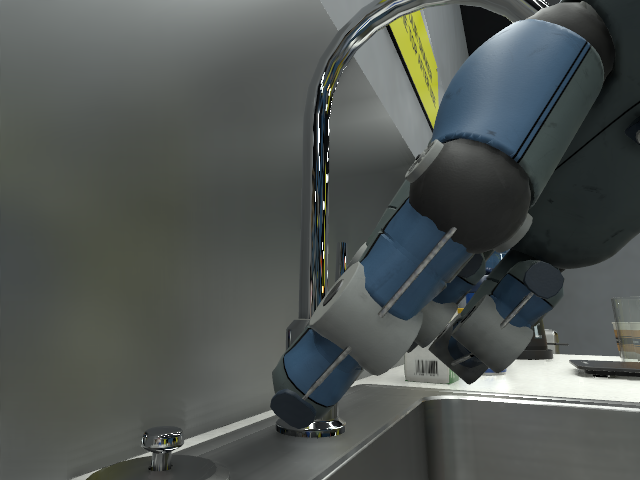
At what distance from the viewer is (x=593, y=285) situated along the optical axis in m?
5.431

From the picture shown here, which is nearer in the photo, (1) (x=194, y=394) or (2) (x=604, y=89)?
(2) (x=604, y=89)

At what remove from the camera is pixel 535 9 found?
0.326 meters

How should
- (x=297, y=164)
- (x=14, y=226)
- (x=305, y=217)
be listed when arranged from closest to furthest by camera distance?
(x=14, y=226) → (x=305, y=217) → (x=297, y=164)

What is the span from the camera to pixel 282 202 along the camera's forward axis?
18.90 inches

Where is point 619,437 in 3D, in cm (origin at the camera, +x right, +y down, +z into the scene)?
(30.1, 19.9, 45.9)

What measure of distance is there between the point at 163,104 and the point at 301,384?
0.787ft

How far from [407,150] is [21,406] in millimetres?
1000

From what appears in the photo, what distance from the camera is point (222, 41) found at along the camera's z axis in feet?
1.289

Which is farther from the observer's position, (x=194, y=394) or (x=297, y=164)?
(x=297, y=164)

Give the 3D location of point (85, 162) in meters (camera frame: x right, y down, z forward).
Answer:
(-0.133, -0.044, 0.258)

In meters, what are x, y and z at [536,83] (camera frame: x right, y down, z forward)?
(0.071, -0.051, 0.149)

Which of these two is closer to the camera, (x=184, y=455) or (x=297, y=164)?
(x=184, y=455)

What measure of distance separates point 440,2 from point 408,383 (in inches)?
18.97

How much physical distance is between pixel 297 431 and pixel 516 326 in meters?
0.195

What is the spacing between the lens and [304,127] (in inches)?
15.25

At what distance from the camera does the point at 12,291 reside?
0.711 feet

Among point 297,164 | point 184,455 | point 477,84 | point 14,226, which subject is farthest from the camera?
point 297,164

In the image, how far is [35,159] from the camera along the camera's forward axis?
231 mm

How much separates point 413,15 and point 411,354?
996 millimetres

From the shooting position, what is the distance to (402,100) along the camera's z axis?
3.582 feet

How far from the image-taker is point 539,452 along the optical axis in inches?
18.98

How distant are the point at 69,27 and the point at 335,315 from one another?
0.749ft
